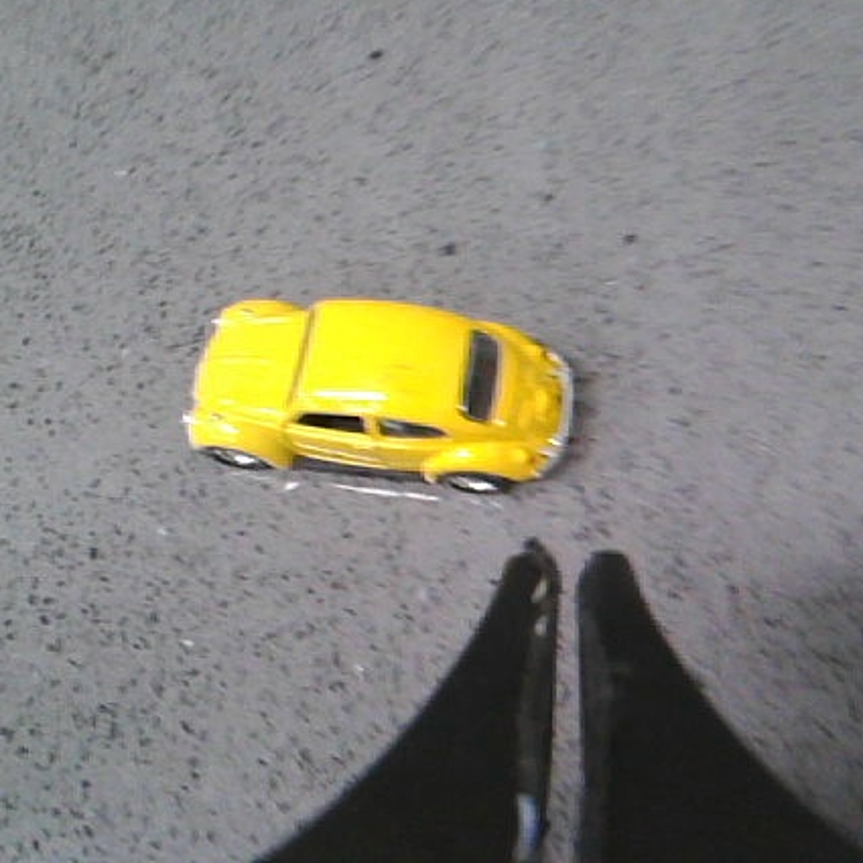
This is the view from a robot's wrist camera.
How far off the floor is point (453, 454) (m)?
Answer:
0.020 meters
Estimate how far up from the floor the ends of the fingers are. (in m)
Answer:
0.155 meters
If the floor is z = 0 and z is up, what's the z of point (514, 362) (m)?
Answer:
0.023 meters
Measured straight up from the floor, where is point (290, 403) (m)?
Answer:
0.030 meters
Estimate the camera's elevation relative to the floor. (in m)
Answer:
0.273 meters
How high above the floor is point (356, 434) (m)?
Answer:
0.024 meters
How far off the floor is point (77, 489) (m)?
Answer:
0.000 meters
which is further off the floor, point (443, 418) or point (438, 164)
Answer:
point (443, 418)
